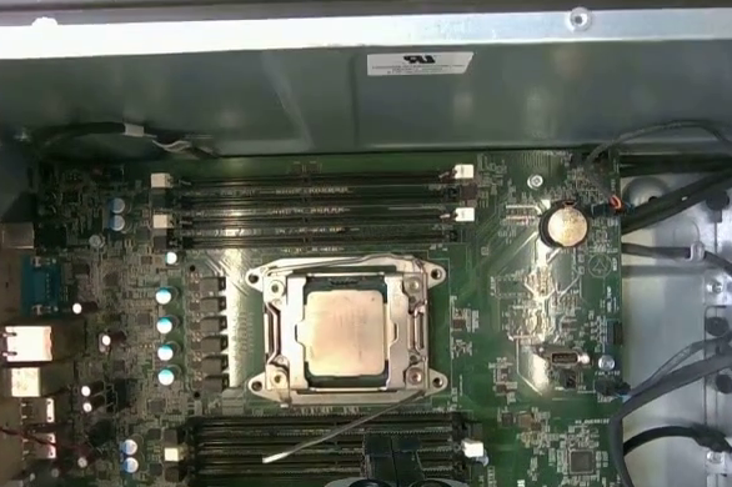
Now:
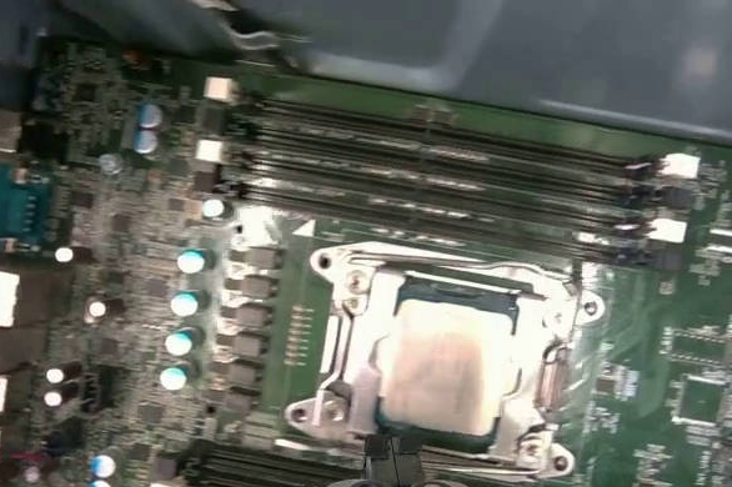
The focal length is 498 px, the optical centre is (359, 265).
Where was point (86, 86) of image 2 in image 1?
[70, 192]
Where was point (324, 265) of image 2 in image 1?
[253, 281]
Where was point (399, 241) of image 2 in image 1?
[299, 255]
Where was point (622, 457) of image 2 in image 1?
[481, 371]
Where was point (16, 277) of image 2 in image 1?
[49, 328]
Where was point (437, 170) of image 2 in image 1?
[316, 203]
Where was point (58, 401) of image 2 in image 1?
[90, 409]
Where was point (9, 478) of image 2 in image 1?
[66, 471]
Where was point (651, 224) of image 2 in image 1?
[455, 212]
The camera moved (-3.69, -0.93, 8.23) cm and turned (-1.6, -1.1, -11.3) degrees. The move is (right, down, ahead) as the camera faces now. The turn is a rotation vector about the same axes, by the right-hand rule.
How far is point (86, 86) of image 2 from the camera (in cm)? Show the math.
In image 1: (70, 192)
Lens distortion: small
Without the rotation = (70, 192) rotated by (1.6, 1.1, 11.3) degrees = (102, 125)
Shift in y = 125 - 86 = 39 px
Pixels from centre = 125 - 265 = -140 px
Depth = (focal length × move down - pixels from centre × move ahead) / shift = (498 × (-0.93) - (-140) × 8.23) / 39 = (-463.14 - (-1152.2)) / 39 = 689.06 / 39 = 17.7 cm
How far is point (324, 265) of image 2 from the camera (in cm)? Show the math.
In image 1: (253, 281)
Lens distortion: small
Without the rotation = (253, 281) rotated by (1.6, 1.1, 11.3) degrees = (263, 247)
Shift in x = 263 - 324 = -61 px
Pixels from centre = 263 - 359 = -96 px
Depth = (focal length × move right - pixels from centre × move ahead) / shift = (498 × (-3.69) - (-96) × 8.23) / (-61) = (-1837.62 - (-790.08)) / (-61) = -1047.54 / (-61) = 17.2 cm
